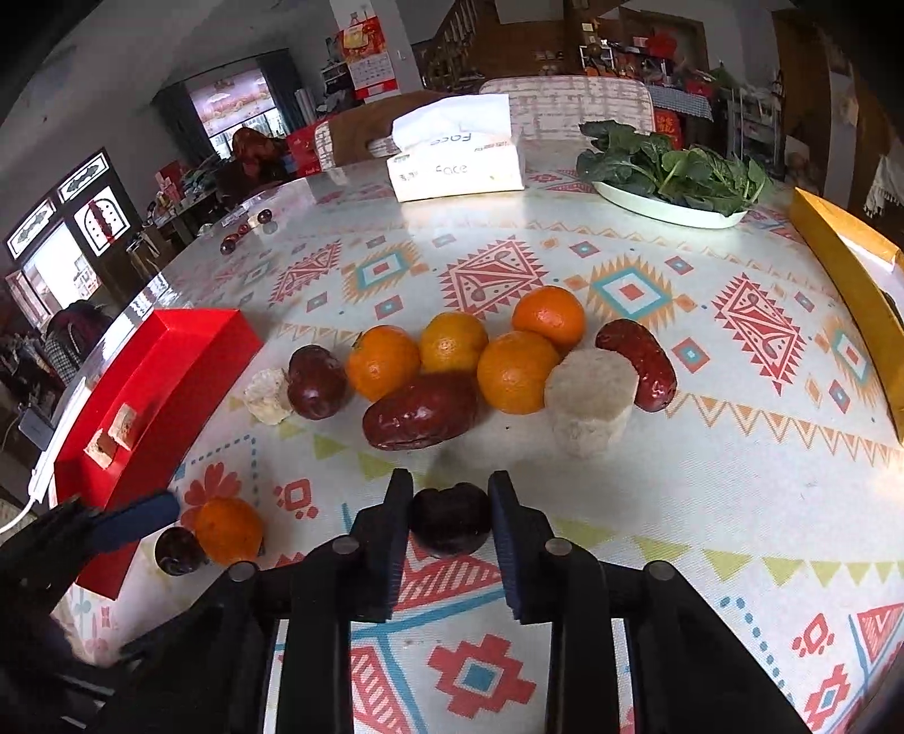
<question>Would a line sliding down from the top of the photo reach the small white chunk at pixel [269, 396] before the dark red jujube at pixel [451, 523]? Answer in JSON.</question>
<answer>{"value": "yes"}</answer>
<question>If a text caption were centered exactly between the big jujube at pixel [421, 411] and the long jujube at pixel [639, 365], on which side of the caption would the big jujube at pixel [421, 411] be: right or left? Answer in JSON.</question>
<answer>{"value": "left"}</answer>
<question>In a horizontally flipped copy of this photo, which side of the tissue pack at pixel [455, 158] would the long jujube at pixel [639, 365] be on: right or left? Answer in JSON.</question>
<answer>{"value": "left"}</answer>
<question>If the camera were focused on the tissue pack at pixel [455, 158], would switching to the small white chunk at pixel [269, 396] mean focusing farther away? Answer in JSON.</question>
<answer>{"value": "no"}</answer>
<question>Would a small pan to the left move the red tray at pixel [187, 350] closer to the edge of the picture? Answer in JSON.</question>
<answer>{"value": "no"}</answer>
<question>Assuming x increases rightward, does the red tray at pixel [187, 350] have a smaller x-coordinate than the image's centre pixel? Answer in JSON.</question>
<answer>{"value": "yes"}</answer>
